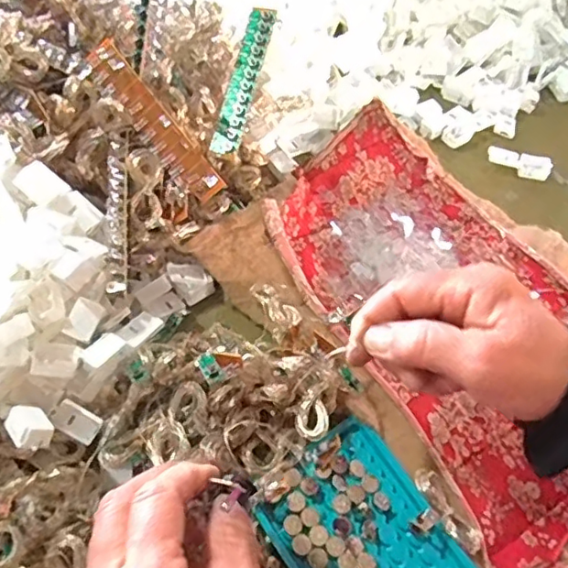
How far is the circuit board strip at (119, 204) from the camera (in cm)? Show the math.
Edge pixels: (118, 135), (117, 294)
Physical span: about 10.6 cm
Span in the image = sqrt((118 - 117)^2 + (294 - 135)^2) = 159 px
Focal length: about 580 px
Depth = focal length * physical span / span in the image = 580 * 10.6 / 159 = 38.7 cm
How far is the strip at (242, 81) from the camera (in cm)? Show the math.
Edge pixels: (265, 8), (221, 154)
Physical span: about 11.6 cm
Span in the image = sqrt((265 - 221)^2 + (154 - 8)^2) = 152 px
Depth = focal length * physical span / span in the image = 580 * 11.6 / 152 = 44.3 cm
